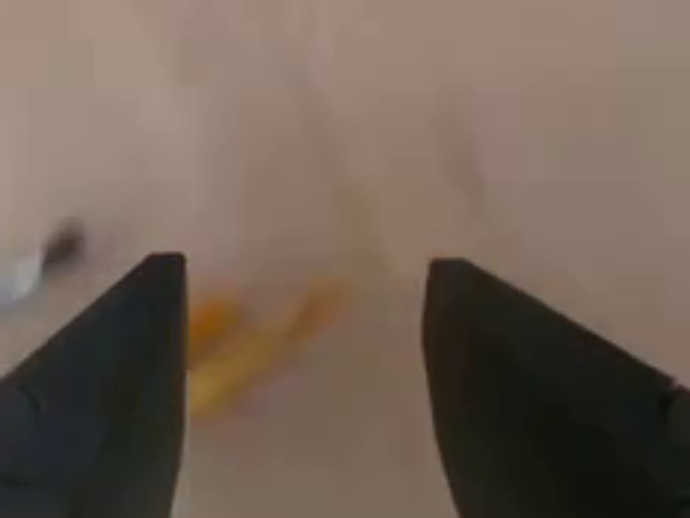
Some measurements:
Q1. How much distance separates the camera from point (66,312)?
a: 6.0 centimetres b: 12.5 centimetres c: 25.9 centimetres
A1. b

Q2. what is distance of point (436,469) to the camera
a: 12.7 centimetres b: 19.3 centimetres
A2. a

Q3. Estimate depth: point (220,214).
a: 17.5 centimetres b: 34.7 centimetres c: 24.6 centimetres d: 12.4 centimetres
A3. d

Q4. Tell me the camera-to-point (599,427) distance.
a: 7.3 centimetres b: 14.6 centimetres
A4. a

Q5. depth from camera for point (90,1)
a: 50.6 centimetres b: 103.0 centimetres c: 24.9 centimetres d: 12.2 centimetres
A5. d

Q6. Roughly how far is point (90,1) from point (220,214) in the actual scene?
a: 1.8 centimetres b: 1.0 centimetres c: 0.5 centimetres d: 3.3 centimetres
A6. d

